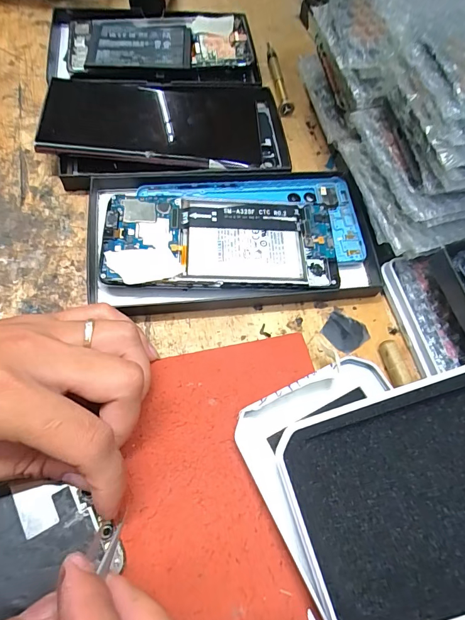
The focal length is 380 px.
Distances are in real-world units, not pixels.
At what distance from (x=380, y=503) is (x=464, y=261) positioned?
5.68 inches

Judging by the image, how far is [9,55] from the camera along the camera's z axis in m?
0.323

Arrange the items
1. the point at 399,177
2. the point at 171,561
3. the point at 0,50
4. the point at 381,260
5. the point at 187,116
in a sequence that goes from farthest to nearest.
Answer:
the point at 0,50 → the point at 187,116 → the point at 381,260 → the point at 399,177 → the point at 171,561

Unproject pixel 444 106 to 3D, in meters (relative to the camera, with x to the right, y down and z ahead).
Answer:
(0.103, -0.098, 0.184)

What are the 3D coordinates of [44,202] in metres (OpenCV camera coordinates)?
(-0.132, -0.075, 0.267)

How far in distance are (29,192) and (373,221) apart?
0.790 ft

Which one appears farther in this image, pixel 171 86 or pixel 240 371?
pixel 171 86

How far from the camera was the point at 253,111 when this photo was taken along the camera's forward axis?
31.1 cm

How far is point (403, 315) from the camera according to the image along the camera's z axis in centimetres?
24.5

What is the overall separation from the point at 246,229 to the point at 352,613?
21.0 centimetres

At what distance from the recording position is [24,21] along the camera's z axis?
13.36 inches

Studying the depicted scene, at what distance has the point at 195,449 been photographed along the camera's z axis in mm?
205

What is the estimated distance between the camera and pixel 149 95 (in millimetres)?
295

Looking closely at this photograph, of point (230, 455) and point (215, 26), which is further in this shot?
point (215, 26)

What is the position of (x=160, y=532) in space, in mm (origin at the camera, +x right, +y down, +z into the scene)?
(-35, 109, 187)

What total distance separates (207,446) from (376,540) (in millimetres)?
91

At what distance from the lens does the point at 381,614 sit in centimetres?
16.3

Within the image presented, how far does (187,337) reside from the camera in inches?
9.33

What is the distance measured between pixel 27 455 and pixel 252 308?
0.482 ft

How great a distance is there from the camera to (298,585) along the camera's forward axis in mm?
182

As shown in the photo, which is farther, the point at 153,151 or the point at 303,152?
the point at 303,152

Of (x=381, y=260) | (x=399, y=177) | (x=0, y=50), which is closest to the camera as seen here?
(x=399, y=177)
